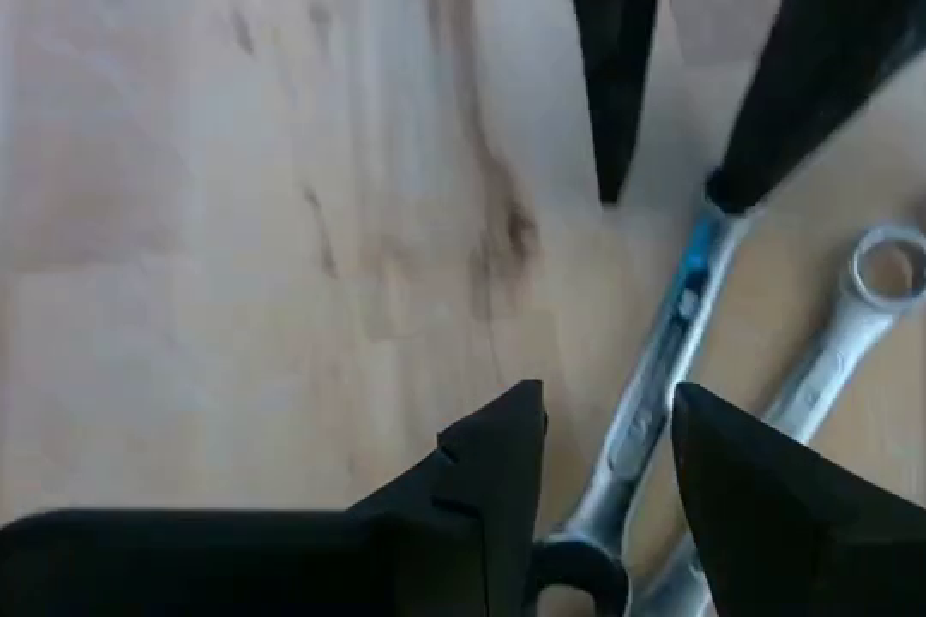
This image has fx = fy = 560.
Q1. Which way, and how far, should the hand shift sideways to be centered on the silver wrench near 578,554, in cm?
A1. Left by 0.2cm.

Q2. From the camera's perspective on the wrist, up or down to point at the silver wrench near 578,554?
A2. Down.

